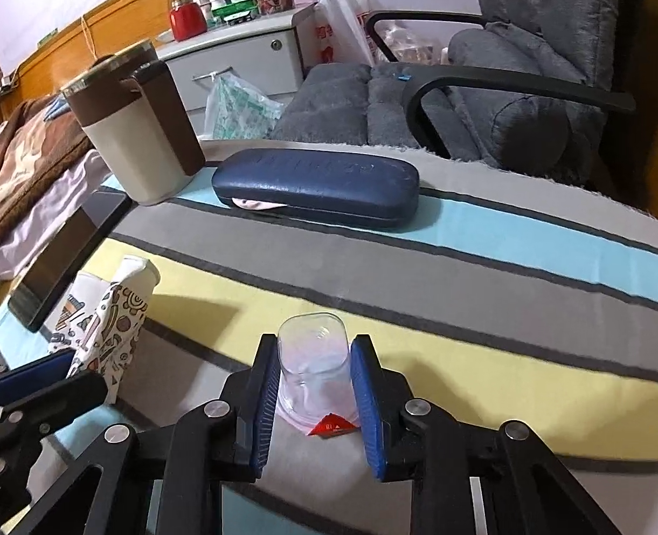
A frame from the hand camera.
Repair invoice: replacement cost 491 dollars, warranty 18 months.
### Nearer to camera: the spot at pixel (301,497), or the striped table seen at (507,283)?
The closer one is the spot at pixel (301,497).

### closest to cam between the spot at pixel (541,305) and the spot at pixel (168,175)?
Looks like the spot at pixel (541,305).

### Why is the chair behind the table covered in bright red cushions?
The chair's cushions are grey, not bright red.

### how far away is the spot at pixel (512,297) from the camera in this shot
It's about 15.6 cm away.

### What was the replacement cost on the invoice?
The replacement cost was 491 dollars.

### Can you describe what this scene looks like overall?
A striped surface in grey, yellow and light blue holds a mug, a phone, a dark blue case, patterned paper cups and a small clear plastic container. Black gripper jaws with blue pads reach in from the bottom of the photo, on either side of the clear container. Behind the table are a grey cushioned chair with black armrests and a light-coloured cabinet.

